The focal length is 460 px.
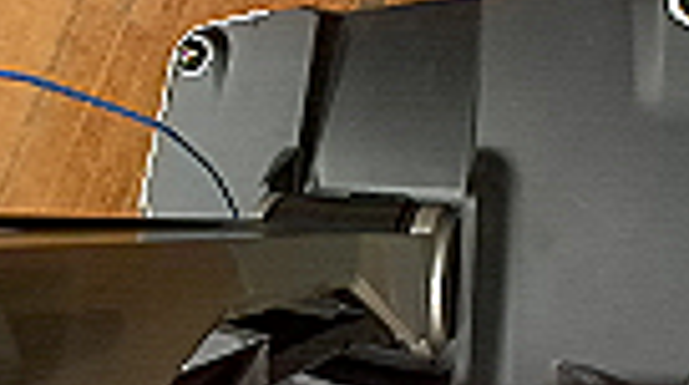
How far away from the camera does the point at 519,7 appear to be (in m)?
0.43

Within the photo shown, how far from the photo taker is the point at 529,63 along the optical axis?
1.356 feet

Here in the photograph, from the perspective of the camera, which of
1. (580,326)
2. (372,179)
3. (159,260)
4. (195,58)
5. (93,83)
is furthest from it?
(93,83)

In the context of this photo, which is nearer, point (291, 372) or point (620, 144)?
point (291, 372)

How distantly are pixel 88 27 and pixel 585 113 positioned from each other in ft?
3.81

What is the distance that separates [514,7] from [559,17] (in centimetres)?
4.2

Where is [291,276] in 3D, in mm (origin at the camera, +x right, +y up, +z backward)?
(-24, -38, -211)

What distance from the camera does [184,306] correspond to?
157mm

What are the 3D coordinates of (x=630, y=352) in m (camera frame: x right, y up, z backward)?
(0.214, -0.119, -0.350)

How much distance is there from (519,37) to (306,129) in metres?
0.24

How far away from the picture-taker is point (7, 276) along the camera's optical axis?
0.11 m

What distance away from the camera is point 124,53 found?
105.8 cm

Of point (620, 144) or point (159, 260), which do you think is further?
point (620, 144)

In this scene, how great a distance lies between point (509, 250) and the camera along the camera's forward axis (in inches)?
14.96

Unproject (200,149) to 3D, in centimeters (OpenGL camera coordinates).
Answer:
(-18.1, 5.4, -56.9)

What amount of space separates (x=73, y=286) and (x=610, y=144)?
0.39 meters

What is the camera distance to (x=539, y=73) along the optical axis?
40.8 cm

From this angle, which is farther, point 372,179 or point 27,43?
point 27,43

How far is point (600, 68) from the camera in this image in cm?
39.0

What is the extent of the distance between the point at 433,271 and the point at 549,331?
0.395ft

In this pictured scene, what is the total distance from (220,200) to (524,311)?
344mm

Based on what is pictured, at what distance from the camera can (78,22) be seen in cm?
112.8

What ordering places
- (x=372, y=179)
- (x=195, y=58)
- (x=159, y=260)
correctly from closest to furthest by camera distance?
(x=159, y=260) → (x=372, y=179) → (x=195, y=58)
